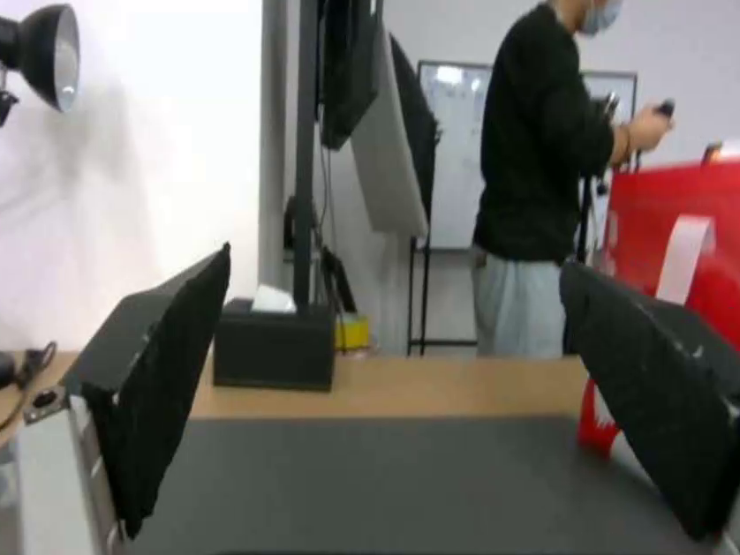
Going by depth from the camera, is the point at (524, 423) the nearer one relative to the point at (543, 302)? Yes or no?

Yes

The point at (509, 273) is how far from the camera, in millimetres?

1327

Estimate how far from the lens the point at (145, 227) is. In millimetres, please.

831

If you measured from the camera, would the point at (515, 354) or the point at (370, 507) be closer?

point at (370, 507)

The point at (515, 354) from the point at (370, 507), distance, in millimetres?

971

